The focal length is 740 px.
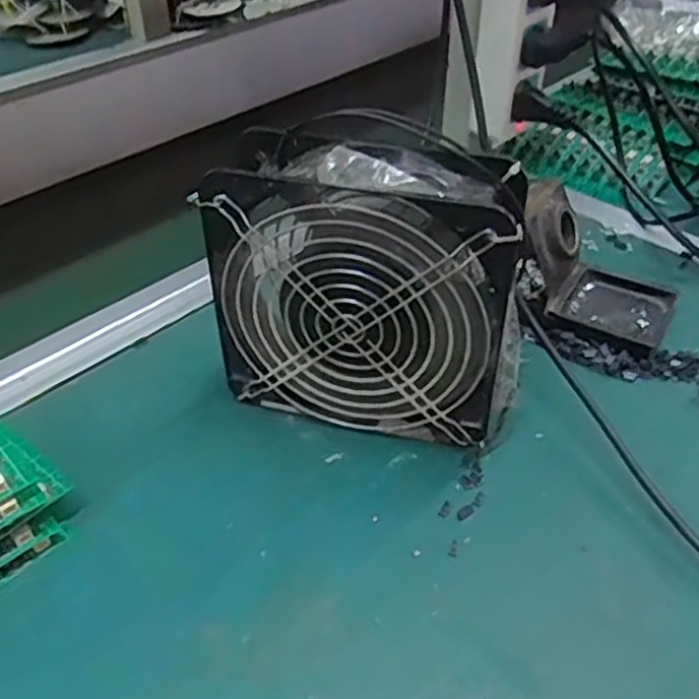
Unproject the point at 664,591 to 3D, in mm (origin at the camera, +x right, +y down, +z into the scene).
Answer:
(145, 111, 341)

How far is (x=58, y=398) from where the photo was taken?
0.439m

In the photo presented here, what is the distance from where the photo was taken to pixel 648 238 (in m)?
0.565

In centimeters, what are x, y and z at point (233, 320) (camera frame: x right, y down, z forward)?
(-6.2, -1.5, 39.3)

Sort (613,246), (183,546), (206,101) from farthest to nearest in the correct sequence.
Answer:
(206,101)
(613,246)
(183,546)

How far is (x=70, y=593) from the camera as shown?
0.346m

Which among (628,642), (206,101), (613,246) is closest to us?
(628,642)

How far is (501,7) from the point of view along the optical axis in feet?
1.802

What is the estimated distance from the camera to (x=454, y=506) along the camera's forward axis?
0.379 m

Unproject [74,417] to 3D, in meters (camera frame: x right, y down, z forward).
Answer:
(-0.158, 0.039, 0.427)

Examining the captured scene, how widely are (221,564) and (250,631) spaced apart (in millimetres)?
38

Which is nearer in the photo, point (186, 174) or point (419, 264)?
point (419, 264)

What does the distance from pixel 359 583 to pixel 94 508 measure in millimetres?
140

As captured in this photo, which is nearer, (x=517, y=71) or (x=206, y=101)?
(x=517, y=71)

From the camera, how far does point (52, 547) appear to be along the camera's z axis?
1.188ft

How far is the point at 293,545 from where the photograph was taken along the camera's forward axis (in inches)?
14.24

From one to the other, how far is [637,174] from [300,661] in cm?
48.7

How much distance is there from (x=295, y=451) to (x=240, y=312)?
8.3cm

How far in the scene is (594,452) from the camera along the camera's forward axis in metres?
0.399

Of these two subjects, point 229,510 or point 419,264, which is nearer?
point 419,264

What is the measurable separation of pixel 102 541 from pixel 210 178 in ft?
0.604

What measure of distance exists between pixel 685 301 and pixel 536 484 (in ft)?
0.680

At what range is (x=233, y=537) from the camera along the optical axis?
0.365 metres
